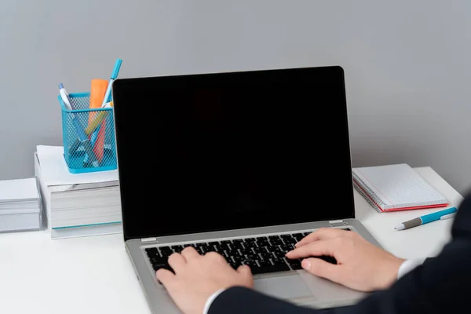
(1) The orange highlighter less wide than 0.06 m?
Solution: yes
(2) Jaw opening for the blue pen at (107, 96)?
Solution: I'd say 0.01 m.
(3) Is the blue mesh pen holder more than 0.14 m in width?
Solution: no
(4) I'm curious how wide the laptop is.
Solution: Around 0.33 m across.
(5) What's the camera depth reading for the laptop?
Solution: Depth: 1.38 m.
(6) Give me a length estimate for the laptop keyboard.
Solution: Best guess, 0.25 m.
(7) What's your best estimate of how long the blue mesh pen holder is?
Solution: 0.11 m end to end.
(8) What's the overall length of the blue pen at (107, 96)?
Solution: Maybe 0.15 m.
